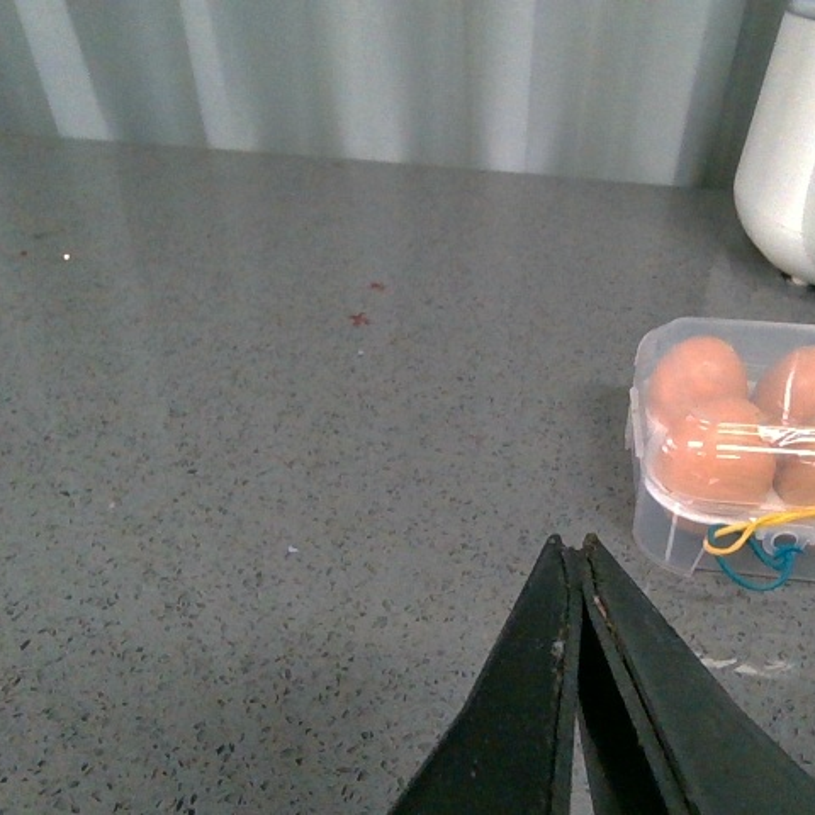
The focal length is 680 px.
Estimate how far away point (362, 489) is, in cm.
28.5
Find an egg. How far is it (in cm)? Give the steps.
Location: (700, 369)
Edge pixels: (648, 391), (741, 360)
Size in pixels = √((741 − 648)² + (391 − 360)²) = 98 px
True size ≈ 4.1 cm
Depth = focal length × true size / size in pixels = 680 × 4.1 / 98 = 28.4 cm
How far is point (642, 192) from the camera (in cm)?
67.8
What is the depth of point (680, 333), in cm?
29.0
